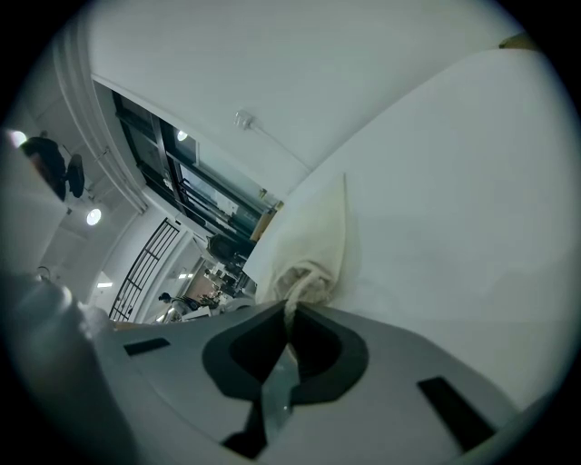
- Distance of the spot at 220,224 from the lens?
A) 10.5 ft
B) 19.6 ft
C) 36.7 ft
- A
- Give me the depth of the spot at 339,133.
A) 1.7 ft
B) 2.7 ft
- A
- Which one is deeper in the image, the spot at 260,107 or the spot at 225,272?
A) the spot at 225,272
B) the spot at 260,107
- A
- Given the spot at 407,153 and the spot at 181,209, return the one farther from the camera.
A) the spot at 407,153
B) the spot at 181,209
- B
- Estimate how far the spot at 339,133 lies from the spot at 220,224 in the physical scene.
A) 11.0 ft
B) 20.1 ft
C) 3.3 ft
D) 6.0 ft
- A
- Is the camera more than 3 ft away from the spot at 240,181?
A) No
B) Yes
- B
